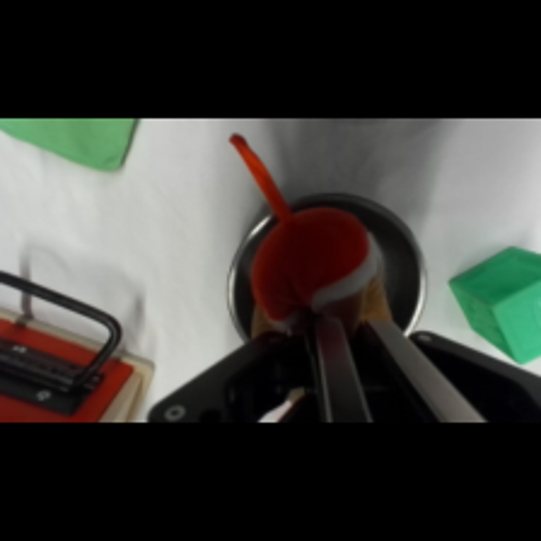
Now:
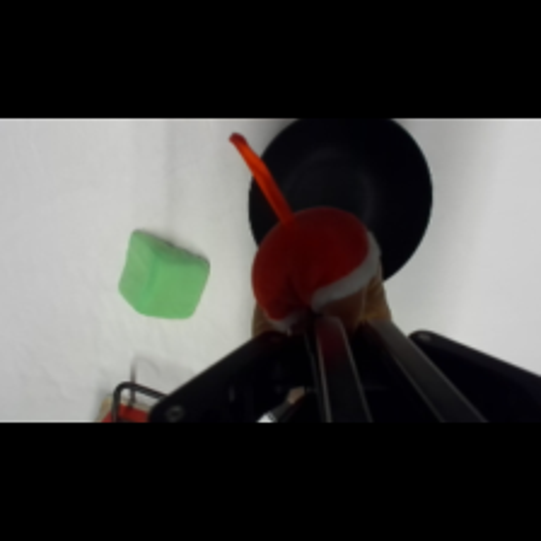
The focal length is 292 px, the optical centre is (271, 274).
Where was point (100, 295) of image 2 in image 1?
out of view
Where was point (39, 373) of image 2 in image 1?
out of view
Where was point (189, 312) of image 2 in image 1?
[112, 160]
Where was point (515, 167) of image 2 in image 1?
out of view
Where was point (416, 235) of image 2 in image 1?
out of view
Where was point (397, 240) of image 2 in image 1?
out of view
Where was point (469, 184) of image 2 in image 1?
out of view
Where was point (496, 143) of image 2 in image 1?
out of view
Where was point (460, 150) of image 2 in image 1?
out of view
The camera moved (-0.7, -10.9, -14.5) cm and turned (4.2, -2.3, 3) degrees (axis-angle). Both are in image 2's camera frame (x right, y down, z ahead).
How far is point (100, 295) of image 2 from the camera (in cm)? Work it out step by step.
Same point in image 1: out of view, so can't triangulate
Depth ≈ 37.5 cm
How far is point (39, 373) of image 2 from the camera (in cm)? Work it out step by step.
Same point in image 1: out of view, so can't triangulate
Depth ≈ 40.2 cm
